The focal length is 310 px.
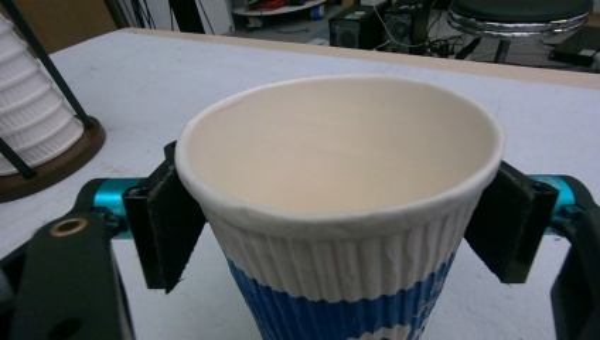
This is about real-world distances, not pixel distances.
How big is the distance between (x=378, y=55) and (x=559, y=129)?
0.637 ft

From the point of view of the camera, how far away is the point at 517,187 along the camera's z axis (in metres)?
0.07

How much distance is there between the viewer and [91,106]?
33.5 centimetres

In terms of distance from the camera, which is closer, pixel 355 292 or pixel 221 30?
pixel 355 292

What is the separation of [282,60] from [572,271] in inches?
13.57

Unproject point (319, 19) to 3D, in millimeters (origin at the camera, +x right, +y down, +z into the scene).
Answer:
(172, -1365, 2784)

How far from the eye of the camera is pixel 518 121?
0.728 feet

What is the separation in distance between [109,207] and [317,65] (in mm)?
298

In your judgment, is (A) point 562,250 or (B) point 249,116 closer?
(B) point 249,116

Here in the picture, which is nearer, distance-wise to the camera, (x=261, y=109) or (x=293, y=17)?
(x=261, y=109)

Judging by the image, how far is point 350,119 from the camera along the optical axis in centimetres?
9.7

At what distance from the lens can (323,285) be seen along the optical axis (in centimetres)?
6.2

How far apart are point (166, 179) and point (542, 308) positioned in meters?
0.15

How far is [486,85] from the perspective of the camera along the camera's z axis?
264 mm

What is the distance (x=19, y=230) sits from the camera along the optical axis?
201mm

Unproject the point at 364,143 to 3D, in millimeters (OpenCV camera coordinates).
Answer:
(21, -8, 99)

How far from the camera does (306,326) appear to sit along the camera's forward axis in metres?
0.07

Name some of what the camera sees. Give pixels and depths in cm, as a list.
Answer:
- undented cup (340, 284): 6.1 cm
